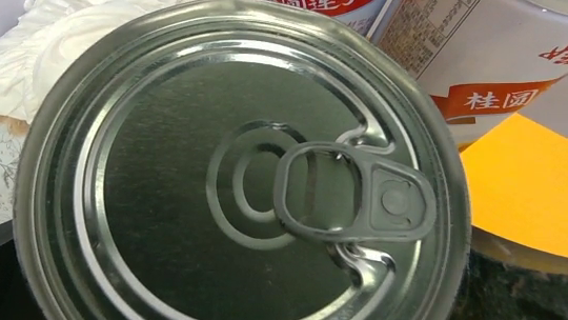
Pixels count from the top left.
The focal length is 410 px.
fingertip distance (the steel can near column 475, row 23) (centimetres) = 9.1
